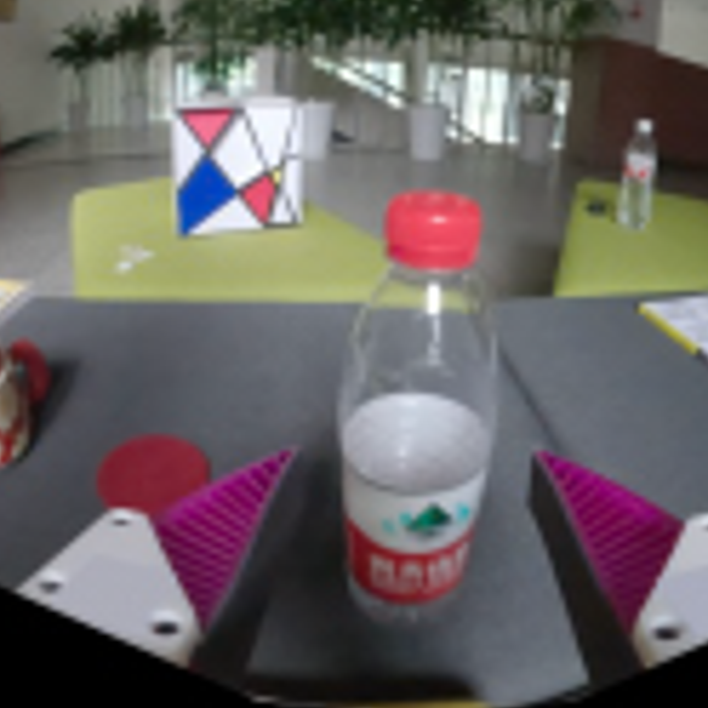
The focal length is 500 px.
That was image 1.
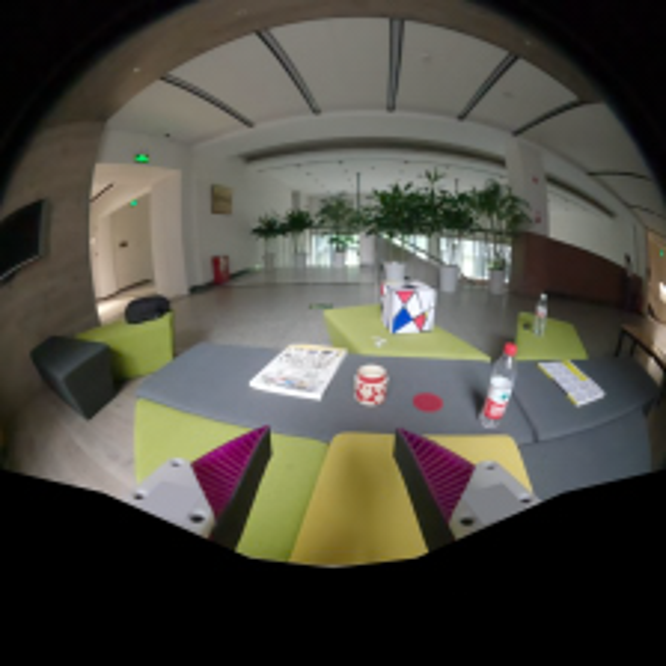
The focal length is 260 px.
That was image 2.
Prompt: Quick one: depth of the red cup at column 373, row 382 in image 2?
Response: 0.69 m.

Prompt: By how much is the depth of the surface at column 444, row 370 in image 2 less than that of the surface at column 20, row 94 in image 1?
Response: 3.28 m.

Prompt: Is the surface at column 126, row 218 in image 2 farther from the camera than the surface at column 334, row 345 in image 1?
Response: Yes.

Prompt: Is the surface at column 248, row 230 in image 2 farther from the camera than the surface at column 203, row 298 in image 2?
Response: Yes.

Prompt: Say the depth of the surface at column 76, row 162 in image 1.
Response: 3.60 m.

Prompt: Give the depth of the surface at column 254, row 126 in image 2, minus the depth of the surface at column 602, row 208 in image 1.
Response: 2.27 m.

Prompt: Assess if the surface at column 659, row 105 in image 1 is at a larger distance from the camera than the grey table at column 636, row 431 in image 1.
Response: Yes.

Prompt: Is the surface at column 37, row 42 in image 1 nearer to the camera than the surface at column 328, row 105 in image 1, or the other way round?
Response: The surface at column 328, row 105 in image 1.

